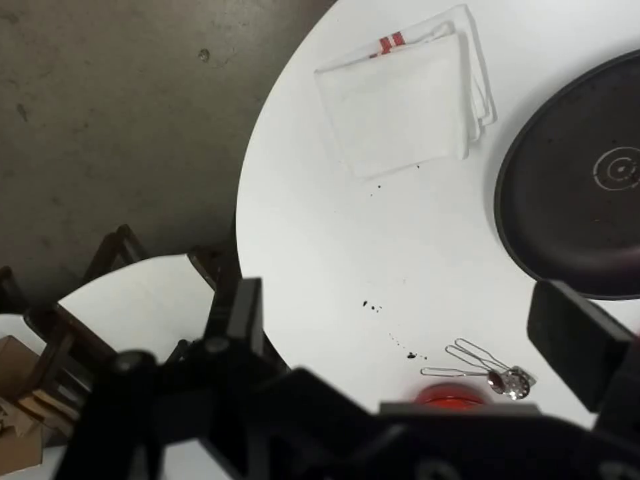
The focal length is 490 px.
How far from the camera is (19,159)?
60.13 inches

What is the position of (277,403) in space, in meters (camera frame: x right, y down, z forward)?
(-0.008, 0.030, 0.089)

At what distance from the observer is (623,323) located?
731 mm

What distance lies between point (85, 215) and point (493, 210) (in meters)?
1.426

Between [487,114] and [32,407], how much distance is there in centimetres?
127.0

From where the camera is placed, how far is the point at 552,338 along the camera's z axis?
0.493 feet

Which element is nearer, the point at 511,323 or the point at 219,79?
the point at 511,323

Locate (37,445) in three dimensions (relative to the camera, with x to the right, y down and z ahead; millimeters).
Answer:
(-761, 552, 1288)

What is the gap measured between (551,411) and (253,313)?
34.18 inches

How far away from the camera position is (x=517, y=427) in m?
0.095

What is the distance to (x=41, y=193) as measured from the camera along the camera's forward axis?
5.233 feet

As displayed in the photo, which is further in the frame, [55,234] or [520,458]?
[55,234]

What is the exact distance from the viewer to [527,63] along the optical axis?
1.816ft

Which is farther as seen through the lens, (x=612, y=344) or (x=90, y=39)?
(x=90, y=39)

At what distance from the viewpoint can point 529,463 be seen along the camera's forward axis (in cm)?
8.6

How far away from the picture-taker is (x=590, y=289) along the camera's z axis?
0.634 m

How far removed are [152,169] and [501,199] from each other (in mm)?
1185

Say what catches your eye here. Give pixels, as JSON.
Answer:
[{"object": "wire-handled utensils", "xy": [515, 385]}]
